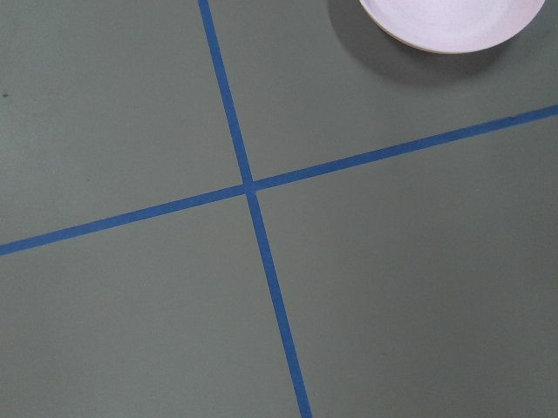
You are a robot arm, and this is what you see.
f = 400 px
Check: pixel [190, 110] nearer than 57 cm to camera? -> Yes.
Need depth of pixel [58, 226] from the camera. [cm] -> ~40 cm.
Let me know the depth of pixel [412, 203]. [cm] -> ~39 cm.
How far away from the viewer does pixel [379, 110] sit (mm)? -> ~400 mm.
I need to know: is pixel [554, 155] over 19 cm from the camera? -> Yes.
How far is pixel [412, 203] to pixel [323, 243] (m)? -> ~0.10 m.
